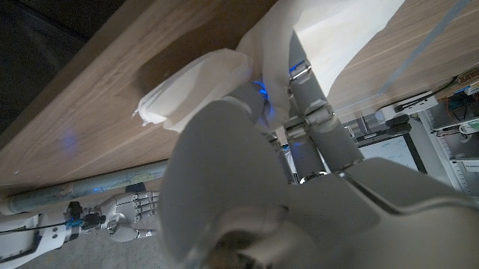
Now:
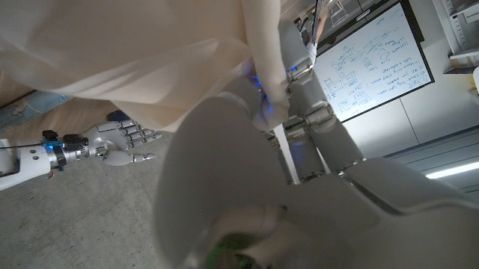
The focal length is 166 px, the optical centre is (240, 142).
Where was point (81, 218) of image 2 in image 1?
out of view
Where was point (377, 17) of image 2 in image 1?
[383, 141]
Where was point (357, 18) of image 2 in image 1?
[365, 136]
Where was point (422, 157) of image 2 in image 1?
out of view
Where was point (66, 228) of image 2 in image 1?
out of view
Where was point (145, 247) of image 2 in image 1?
out of view
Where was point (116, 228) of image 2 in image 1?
out of view
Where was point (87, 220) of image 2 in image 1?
out of view
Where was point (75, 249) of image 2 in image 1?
out of view
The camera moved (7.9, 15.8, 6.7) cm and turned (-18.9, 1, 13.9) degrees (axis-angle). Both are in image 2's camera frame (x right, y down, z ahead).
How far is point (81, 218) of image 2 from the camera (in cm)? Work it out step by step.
Match in image 1: out of view, so can't triangulate
Estimated depth ≈ 74.8 cm
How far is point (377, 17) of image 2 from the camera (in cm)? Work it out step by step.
Match in image 1: (383, 141)
Lens distortion: small, but non-square pixels can throw off triangulation
Estimated depth ≈ 160.7 cm
